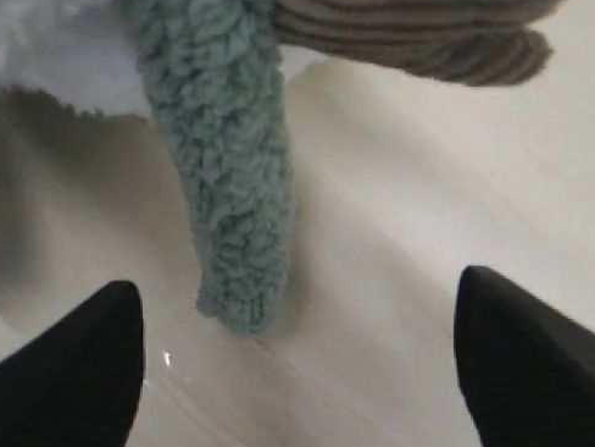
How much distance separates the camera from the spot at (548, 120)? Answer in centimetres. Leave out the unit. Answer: 19.9
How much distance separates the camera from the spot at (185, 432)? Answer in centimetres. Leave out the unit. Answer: 19.3
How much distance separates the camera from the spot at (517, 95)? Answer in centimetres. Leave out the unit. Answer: 20.0
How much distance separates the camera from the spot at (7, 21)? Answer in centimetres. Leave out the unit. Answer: 8.5
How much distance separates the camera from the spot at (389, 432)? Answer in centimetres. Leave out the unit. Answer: 19.5
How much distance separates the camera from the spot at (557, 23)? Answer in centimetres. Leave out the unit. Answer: 20.0
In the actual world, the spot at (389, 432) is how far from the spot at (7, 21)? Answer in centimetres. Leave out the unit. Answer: 16.1
